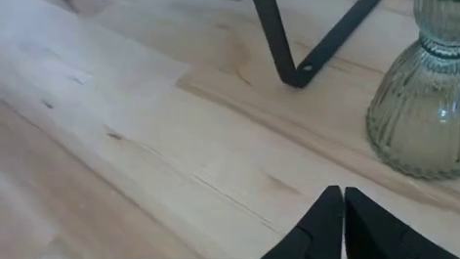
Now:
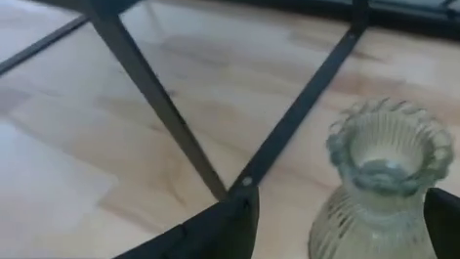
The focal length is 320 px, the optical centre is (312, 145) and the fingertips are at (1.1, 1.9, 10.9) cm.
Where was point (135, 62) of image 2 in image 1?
out of view
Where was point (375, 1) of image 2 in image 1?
out of view
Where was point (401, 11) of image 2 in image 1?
out of view
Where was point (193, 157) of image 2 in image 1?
[270, 28]
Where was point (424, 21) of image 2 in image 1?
out of view
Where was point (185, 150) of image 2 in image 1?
[262, 19]
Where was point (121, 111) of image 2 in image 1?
[191, 13]
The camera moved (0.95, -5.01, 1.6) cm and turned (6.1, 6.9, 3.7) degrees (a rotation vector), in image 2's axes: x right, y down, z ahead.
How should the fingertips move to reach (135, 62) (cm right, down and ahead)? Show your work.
Match in image 1: out of view, so can't triangulate
Depth by eye ≈ 10.7 cm
Right of the camera = (x − centre x) × depth / focal length = (135 − 312) × 10.7 / 320 = -5.9 cm
Down from the camera = (y − centre y) × depth / focal length = (62 − 145) × 10.7 / 320 = -2.8 cm
Offset = (right, down, depth) − fingertips = (-5.9, -2.8, 10.7) − (1.1, 1.9, 10.9) = (-7.0, -4.7, -0.2) cm
Would the fingertips close on that exact spot? no
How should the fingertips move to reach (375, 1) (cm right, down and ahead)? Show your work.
Match in image 1: out of view, so can't triangulate
Depth by eye ≈ 29.8 cm
Right of the camera = (x − centre x) × depth / focal length = (375 − 312) × 29.8 / 320 = 5.9 cm
Down from the camera = (y − centre y) × depth / focal length = (1 − 145) × 29.8 / 320 = -13.4 cm
Offset = (right, down, depth) − fingertips = (5.9, -13.4, 29.8) − (1.1, 1.9, 10.9) = (4.8, -15.3, 18.9) cm
Would the fingertips close on that exact spot? no
